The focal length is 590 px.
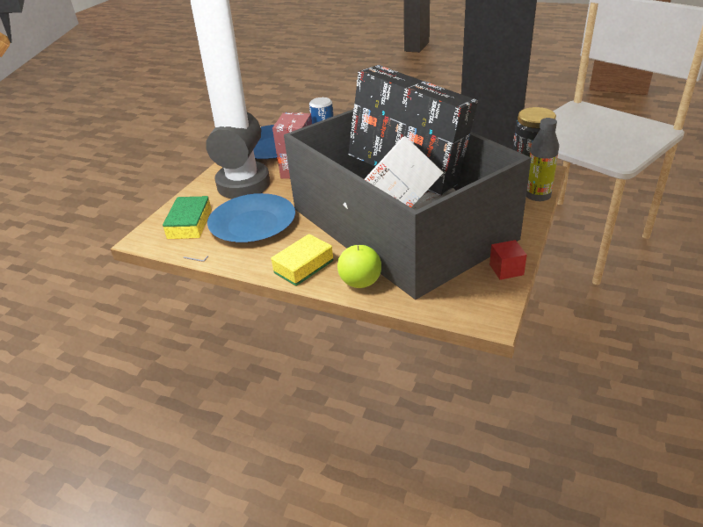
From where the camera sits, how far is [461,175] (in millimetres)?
1146

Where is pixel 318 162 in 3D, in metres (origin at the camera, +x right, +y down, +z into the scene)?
(-0.059, -0.182, 1.064)

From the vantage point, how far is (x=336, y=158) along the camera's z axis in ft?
4.03

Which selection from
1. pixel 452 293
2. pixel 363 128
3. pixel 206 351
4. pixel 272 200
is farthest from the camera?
pixel 206 351

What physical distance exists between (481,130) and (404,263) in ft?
5.72

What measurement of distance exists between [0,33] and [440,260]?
1007 millimetres

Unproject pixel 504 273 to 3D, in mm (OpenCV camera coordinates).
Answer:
(262, 17, 1006)

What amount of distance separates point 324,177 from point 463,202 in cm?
26.8

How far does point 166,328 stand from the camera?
82.39 inches

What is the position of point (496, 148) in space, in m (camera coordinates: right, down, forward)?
(0.257, -0.202, 1.041)

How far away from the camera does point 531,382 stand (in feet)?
5.87

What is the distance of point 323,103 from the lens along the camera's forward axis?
1332mm

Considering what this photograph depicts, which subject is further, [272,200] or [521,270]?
[272,200]

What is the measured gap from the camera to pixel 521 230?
108.7 centimetres

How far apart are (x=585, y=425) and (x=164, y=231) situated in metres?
1.25

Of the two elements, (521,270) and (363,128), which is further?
(363,128)

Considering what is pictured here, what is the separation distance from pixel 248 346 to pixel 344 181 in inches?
43.92

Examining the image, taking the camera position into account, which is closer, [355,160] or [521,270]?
[521,270]

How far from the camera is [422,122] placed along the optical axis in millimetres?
1055

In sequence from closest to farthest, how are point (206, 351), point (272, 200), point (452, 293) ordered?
point (452, 293) < point (272, 200) < point (206, 351)

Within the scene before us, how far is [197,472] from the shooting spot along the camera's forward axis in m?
1.62

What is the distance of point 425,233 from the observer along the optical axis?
918 millimetres

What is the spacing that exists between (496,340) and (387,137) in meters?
0.44
